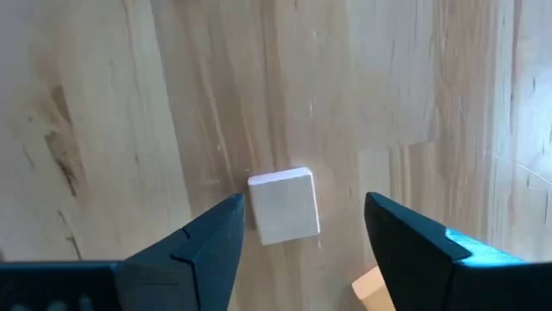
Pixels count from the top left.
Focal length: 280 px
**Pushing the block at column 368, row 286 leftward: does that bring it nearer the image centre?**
Yes

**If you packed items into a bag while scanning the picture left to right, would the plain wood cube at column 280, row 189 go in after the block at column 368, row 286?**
No

